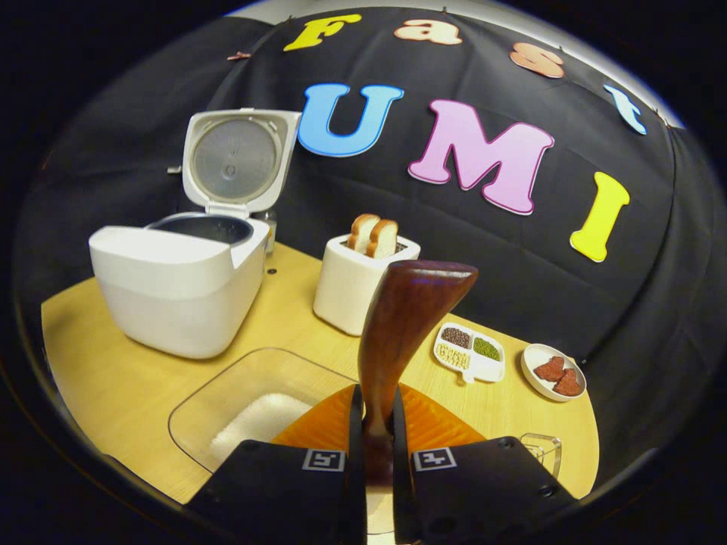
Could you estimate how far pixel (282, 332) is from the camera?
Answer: 384 millimetres
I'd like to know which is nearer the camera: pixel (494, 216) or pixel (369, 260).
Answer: pixel (369, 260)
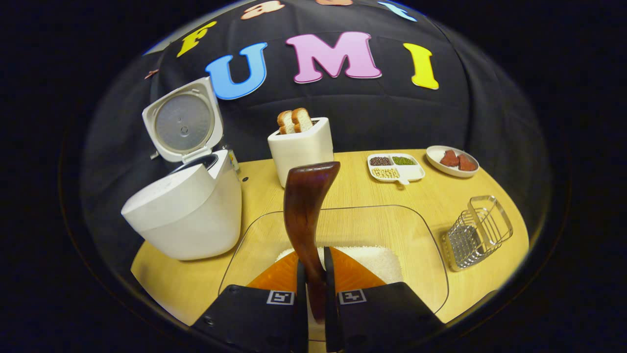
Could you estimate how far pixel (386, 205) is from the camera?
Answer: 300 millimetres
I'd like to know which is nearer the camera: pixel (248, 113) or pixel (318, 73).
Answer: pixel (318, 73)
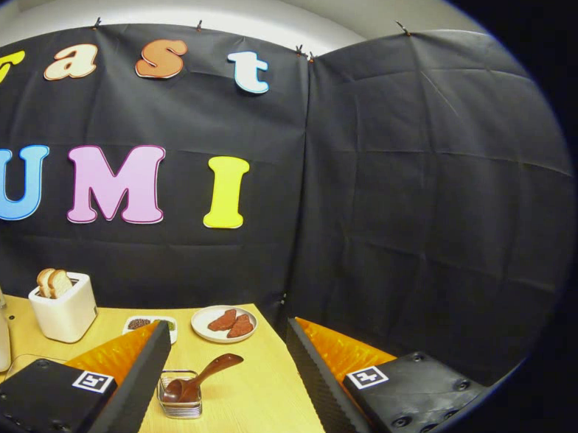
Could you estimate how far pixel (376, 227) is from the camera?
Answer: 829 millimetres
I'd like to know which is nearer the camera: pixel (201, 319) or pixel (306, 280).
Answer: pixel (201, 319)
